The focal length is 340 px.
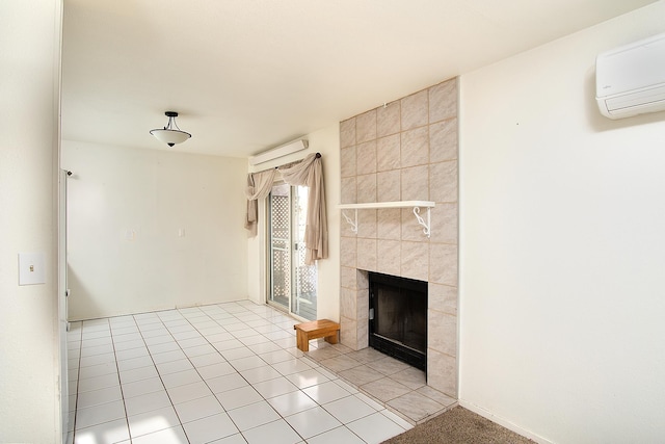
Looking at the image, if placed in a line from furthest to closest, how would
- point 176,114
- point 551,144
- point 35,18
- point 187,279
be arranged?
1. point 187,279
2. point 176,114
3. point 551,144
4. point 35,18

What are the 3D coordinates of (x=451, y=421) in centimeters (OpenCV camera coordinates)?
(80, 135, 228)

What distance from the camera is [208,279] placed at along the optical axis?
5.52 metres

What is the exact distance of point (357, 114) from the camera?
3449mm

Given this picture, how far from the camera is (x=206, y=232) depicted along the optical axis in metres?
5.50

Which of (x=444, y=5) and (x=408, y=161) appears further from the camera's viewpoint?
(x=408, y=161)

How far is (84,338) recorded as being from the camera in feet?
12.9

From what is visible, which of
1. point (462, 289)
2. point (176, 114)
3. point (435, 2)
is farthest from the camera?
point (176, 114)

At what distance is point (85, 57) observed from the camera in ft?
7.21

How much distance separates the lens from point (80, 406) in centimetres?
248

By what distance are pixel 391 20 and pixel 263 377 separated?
2.85m

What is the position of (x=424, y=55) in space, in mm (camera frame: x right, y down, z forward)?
(600, -1085, 2203)

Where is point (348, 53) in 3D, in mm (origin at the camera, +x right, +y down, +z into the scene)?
(104, -1083, 2172)

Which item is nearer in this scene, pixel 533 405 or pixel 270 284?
pixel 533 405

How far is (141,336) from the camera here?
4.02 m

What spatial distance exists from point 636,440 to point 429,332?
1276 millimetres

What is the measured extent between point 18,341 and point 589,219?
2.75 meters

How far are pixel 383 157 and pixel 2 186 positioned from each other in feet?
8.53

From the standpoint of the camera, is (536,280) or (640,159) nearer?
(640,159)

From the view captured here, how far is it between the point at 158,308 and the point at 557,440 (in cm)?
505

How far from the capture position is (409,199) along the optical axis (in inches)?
114

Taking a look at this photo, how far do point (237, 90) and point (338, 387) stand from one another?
2581mm

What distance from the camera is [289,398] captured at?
260 centimetres
